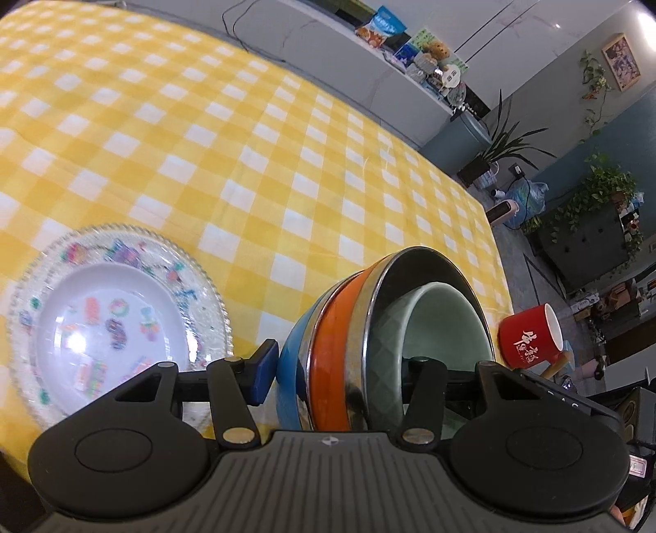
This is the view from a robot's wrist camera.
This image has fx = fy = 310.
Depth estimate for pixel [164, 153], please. Estimated at 9.0 in.
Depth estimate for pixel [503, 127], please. Estimated at 61.9 in.
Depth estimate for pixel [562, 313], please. Estimated at 90.0 in.
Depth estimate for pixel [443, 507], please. Estimated at 1.5 in.
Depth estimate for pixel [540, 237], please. Estimated at 88.6 in.
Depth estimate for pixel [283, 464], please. Estimated at 2.0 in.
